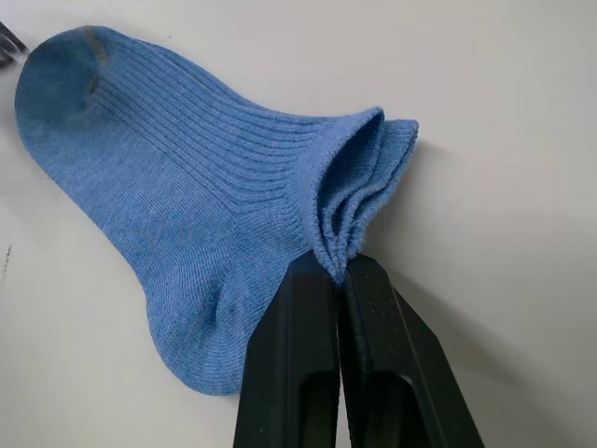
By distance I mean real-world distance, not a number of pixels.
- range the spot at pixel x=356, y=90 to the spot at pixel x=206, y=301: 8.6 cm
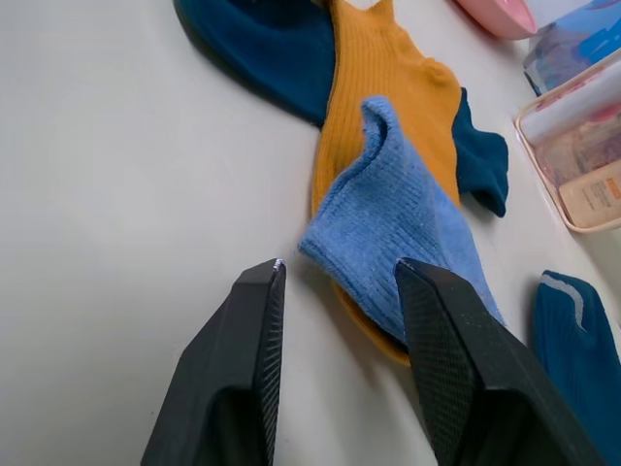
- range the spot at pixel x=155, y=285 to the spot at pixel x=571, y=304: 19.4 cm
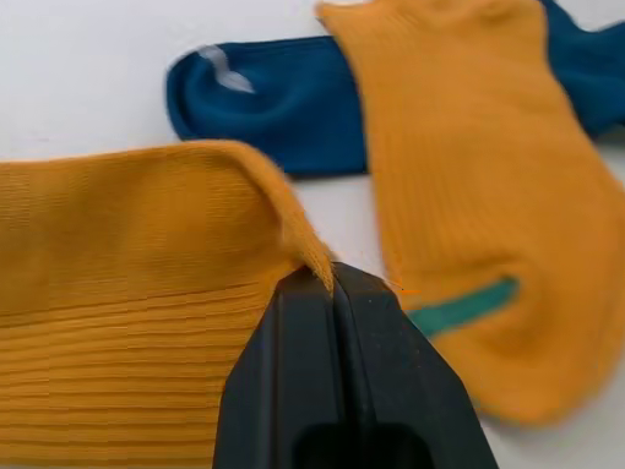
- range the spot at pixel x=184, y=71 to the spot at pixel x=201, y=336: 11.4 cm
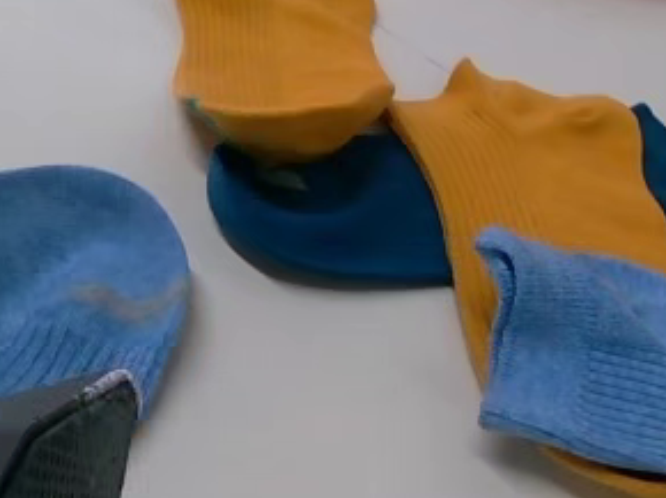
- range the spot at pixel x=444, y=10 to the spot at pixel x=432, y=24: 1.9 cm
